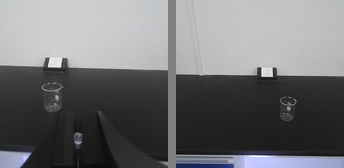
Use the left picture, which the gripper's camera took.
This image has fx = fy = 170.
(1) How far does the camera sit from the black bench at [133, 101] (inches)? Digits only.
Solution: 29.3
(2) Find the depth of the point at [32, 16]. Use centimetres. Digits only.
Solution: 103.6
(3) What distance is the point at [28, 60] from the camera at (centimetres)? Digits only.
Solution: 115.6
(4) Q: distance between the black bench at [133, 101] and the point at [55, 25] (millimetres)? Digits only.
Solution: 659
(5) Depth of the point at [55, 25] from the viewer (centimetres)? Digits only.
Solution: 105.2
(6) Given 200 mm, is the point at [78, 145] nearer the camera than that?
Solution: yep
